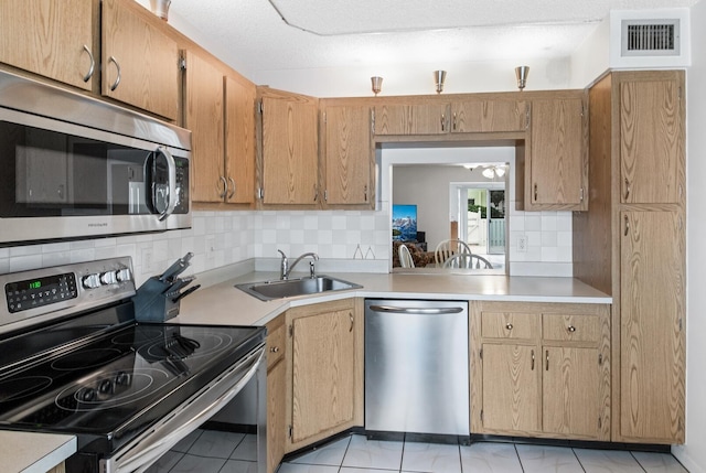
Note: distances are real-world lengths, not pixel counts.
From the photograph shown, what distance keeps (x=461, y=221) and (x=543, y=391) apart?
1256 millimetres

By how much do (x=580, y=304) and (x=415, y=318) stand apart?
878 millimetres

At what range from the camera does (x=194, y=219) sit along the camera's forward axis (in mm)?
2730

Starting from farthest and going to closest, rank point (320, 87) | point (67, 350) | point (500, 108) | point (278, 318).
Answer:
point (320, 87)
point (500, 108)
point (278, 318)
point (67, 350)

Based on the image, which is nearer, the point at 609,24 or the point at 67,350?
the point at 67,350

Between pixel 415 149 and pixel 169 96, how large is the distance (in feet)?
6.11

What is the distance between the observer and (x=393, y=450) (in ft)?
8.55

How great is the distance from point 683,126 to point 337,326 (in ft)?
6.82

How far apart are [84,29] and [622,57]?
2465mm

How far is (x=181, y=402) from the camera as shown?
1228 mm

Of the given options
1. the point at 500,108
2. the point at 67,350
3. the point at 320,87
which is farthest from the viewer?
the point at 320,87

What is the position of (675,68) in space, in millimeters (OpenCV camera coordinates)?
(1659, -862, 2443)

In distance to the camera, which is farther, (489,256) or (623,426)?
(489,256)

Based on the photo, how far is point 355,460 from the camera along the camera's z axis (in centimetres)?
250

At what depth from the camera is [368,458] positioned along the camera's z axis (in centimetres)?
253

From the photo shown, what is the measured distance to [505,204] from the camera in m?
3.29

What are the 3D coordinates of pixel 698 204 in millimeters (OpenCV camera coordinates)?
(1687, -156, 2318)

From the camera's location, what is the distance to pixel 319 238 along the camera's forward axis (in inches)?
135

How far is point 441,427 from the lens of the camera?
2643 millimetres

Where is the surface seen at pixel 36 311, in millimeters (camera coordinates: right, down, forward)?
(-986, 234, 1482)

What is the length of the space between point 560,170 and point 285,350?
1.93 metres

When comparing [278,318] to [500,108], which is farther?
[500,108]

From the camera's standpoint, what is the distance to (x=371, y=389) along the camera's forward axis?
8.85 ft
